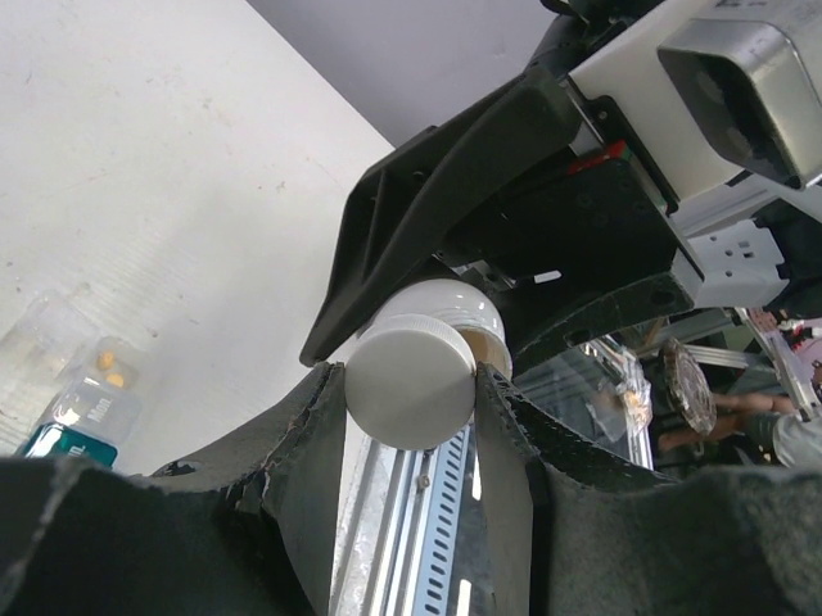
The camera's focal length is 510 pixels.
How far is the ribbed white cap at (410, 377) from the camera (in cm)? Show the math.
True span ~ 3.9 cm
Endpoints: (410, 315), (410, 448)
Span in pixels = 448 - 315 = 133 px
Depth = focal length * true span / span in pixels = 510 * 3.9 / 133 = 15.0 cm
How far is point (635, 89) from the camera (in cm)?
14.8
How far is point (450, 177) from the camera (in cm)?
15.5
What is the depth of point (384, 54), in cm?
60.9
